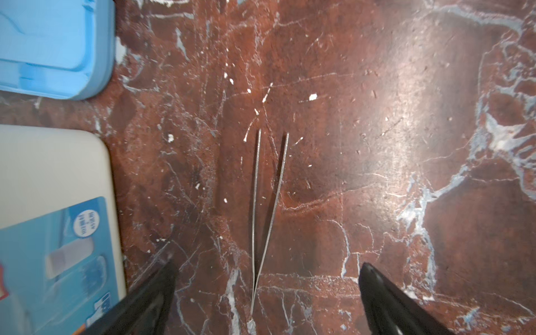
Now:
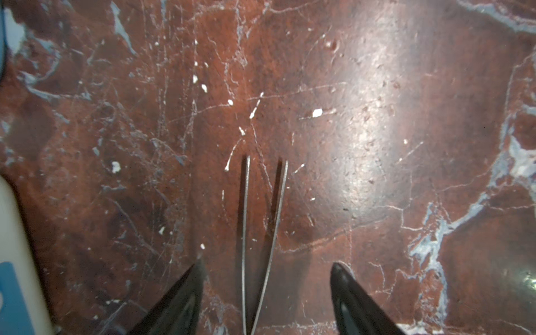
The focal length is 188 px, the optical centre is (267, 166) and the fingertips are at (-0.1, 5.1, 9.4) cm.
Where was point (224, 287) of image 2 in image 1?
[239, 236]
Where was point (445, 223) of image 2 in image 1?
[428, 192]
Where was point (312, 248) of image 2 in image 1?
[309, 207]
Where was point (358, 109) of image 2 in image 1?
[345, 93]
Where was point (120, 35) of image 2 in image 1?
[179, 48]
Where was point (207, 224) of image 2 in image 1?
[229, 183]
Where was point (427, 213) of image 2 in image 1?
[410, 181]
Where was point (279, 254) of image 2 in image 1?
[283, 211]
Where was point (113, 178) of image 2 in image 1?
[168, 146]
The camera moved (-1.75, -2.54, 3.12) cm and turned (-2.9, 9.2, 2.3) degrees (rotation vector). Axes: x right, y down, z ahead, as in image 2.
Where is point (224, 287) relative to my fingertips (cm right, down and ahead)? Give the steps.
In image 1: (239, 236)
Lens distortion: small
Without the rotation = (239, 236) rotated by (2.9, -9.2, -2.3) degrees = (211, 229)
Shift in y = 229 − 287 = -58 px
Pixels from centre = 229 − 166 = 63 px
Depth = (focal length × move down − pixels from centre × move ahead) ÷ shift = (188 × (-2.54) − 63 × 3.12) ÷ (-58) = (-477.52 − 196.56) ÷ (-58) = -674.08 ÷ (-58) = 11.6 cm
Right of the camera ≈ -2.6 cm
Down from the camera ≈ 7.0 cm
From the fingertips = (right, down, depth) − fingertips = (-2.6, 7.0, 11.6) − (-0.1, 5.1, 9.4) = (-2.5, 1.9, 2.2) cm
Between the fingers? no
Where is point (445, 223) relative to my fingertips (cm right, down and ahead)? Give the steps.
In image 1: (428, 192)
Lens distortion: small
Without the rotation = (428, 192) rotated by (2.9, -9.2, -2.3) degrees = (382, 175)
Shift in x = 382 − 445 = -63 px
Pixels from centre = 382 − 267 = 115 px
Depth = (focal length × move right − pixels from centre × move ahead) ÷ shift = (188 × (-1.75) − 115 × 3.12) ÷ (-63) = (-329 − 358.8) ÷ (-63) = -687.8 ÷ (-63) = 10.9 cm
Right of the camera ≈ 10.4 cm
Down from the camera ≈ 3.1 cm
From the fingertips = (right, down, depth) − fingertips = (10.4, 3.1, 10.9) − (-0.1, 5.1, 9.4) = (10.5, -2.0, 1.5) cm
Between the fingers? no
